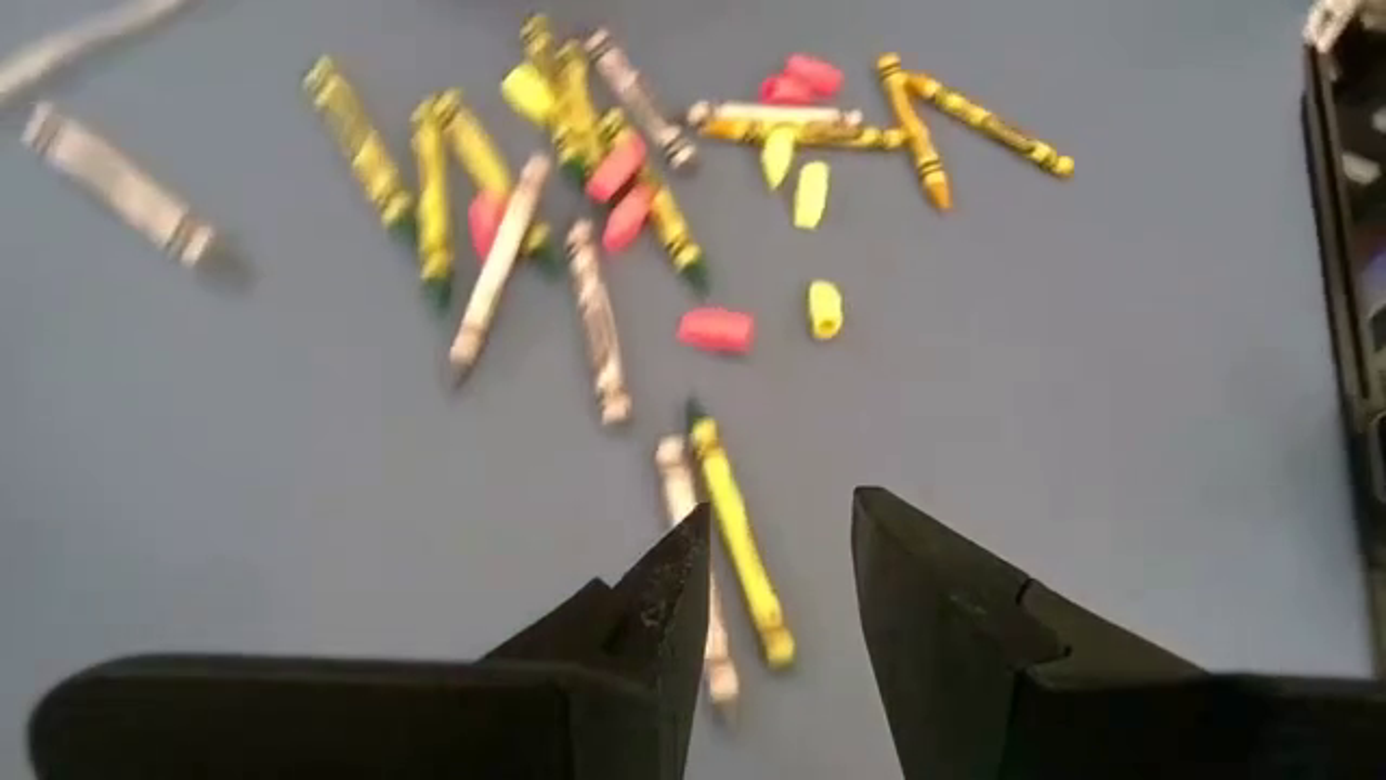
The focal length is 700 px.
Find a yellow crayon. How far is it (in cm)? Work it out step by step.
Location: (737, 538)
Edge pixels: (694, 402), (785, 669)
Span in the image = sqrt((785 - 694)^2 + (669 - 402)^2) = 282 px
Real span ≈ 9.0 cm
Depth = focal length * real span / span in the image = 700 * 9.0 / 282 = 22.3 cm
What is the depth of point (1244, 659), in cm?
24.8
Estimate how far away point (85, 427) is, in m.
0.200
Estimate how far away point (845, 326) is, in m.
0.271
